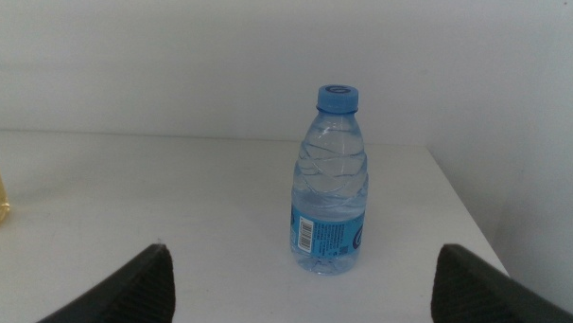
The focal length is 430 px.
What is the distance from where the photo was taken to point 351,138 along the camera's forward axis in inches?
13.50

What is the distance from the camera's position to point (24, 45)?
1.898 ft

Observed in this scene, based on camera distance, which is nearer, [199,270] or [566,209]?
[199,270]

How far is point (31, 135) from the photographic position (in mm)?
627

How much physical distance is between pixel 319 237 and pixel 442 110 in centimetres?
34.8

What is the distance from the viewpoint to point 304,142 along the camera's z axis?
14.15 inches

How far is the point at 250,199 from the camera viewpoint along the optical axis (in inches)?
19.30

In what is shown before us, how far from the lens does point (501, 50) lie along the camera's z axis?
57.6cm

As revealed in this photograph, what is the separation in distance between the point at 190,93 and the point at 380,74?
0.878ft

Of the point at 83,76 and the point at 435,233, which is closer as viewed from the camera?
the point at 435,233

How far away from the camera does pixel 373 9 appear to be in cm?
55.5

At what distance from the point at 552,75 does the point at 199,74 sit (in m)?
0.465

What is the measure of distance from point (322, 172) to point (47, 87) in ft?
1.527

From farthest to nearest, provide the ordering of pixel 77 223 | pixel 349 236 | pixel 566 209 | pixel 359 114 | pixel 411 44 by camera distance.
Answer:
pixel 359 114, pixel 411 44, pixel 566 209, pixel 77 223, pixel 349 236

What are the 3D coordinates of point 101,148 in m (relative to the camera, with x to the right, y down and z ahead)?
(-0.261, -0.019, 0.598)

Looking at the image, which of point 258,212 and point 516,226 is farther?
point 516,226

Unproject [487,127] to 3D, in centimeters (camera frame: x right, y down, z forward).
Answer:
(28.9, -4.9, 62.5)

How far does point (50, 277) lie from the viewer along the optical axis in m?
0.361

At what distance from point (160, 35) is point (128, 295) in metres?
0.538

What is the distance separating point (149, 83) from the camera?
60.2 centimetres

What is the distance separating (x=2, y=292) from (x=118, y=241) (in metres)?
0.101

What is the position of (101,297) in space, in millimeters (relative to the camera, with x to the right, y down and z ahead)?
(-37, 27, 85)

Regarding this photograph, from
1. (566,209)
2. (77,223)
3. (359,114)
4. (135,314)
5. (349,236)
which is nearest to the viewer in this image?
(135,314)
